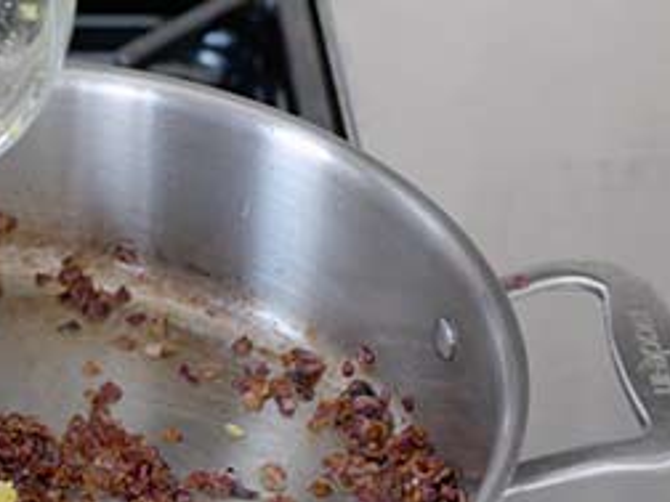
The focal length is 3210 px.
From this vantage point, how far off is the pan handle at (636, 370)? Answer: about 0.873 metres
